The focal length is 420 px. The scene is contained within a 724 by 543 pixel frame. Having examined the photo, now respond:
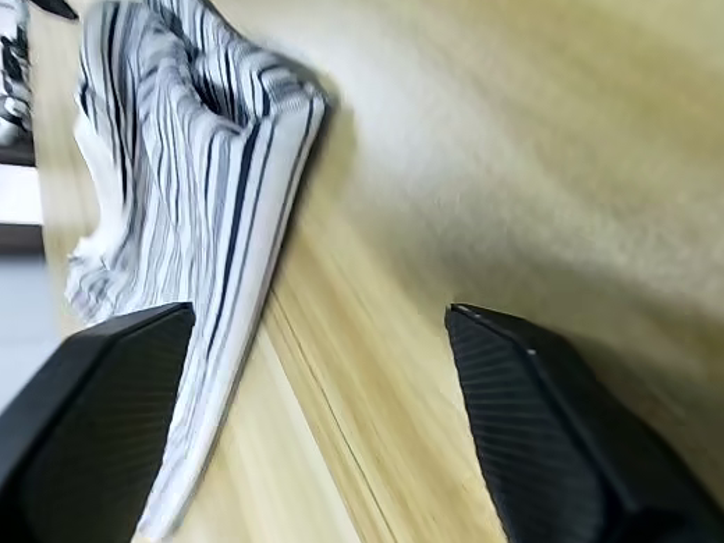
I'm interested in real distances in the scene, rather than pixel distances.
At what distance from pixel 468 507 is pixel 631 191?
0.263ft

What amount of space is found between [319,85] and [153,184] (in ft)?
0.471

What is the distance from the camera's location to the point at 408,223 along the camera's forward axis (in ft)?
0.385

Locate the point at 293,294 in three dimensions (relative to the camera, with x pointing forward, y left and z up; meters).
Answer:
(0.160, 0.027, -0.009)

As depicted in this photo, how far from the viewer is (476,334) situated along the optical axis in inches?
3.35

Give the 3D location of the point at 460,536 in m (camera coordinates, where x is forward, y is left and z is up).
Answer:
(0.106, -0.025, -0.068)

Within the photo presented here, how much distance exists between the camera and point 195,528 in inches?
9.30

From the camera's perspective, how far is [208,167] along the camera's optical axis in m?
0.166

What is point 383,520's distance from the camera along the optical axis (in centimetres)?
12.7

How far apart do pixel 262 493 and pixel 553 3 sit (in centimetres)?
19.7

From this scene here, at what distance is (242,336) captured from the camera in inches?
6.91

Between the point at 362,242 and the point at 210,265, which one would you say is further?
the point at 210,265

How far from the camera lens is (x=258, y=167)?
14.4cm

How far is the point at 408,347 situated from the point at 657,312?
2.30 inches

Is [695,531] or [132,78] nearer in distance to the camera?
[695,531]

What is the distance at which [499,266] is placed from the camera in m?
0.098

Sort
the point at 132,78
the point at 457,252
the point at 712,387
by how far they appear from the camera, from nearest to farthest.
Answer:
the point at 712,387 < the point at 457,252 < the point at 132,78

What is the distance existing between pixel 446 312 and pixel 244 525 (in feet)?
0.541

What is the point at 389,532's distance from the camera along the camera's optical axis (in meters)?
0.124

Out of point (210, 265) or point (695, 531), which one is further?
point (210, 265)

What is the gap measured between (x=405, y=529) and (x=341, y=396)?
43 millimetres

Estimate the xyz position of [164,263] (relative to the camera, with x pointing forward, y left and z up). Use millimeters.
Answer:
(232, 111, 4)

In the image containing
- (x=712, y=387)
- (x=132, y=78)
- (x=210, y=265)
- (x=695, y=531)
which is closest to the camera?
(x=695, y=531)
